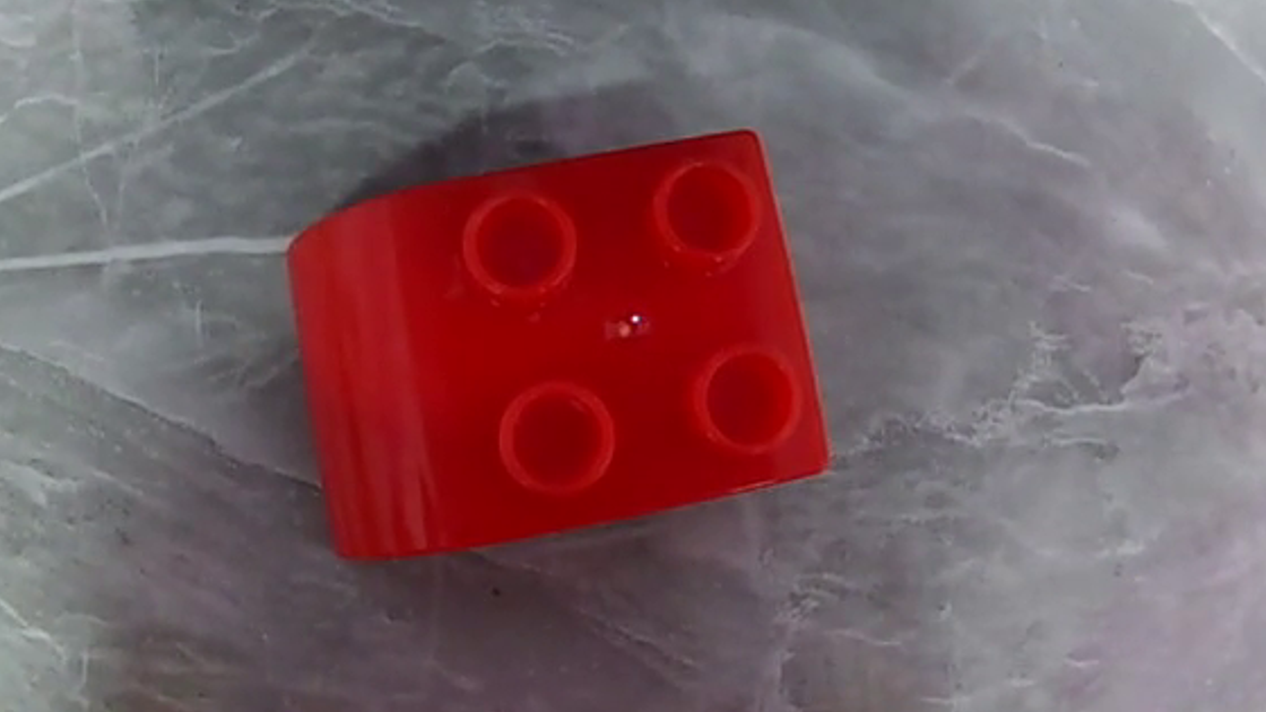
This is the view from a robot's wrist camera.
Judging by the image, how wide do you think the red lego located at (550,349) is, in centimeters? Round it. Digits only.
3
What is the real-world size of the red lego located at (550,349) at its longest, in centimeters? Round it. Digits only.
5
